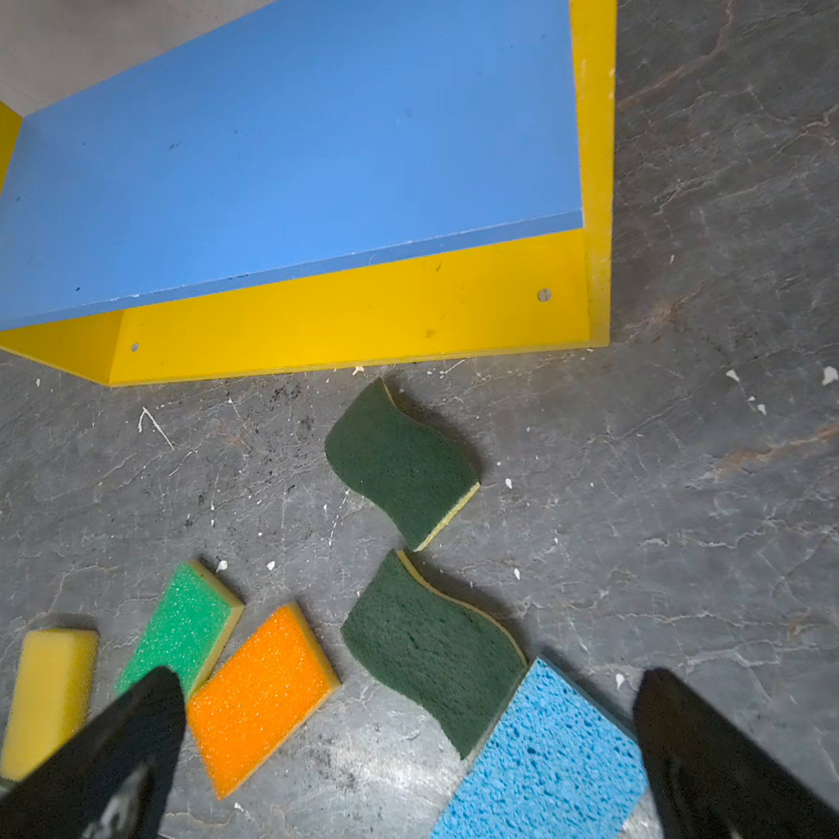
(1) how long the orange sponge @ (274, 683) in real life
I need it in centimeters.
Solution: 11.9 cm
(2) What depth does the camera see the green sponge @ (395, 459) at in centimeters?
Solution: 34.1 cm
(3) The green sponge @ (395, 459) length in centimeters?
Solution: 11.3 cm
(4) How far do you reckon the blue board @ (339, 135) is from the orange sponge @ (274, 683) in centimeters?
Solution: 34.3 cm
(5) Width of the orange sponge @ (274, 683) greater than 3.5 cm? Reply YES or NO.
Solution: YES
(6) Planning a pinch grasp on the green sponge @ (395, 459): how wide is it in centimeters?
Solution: 6.7 cm
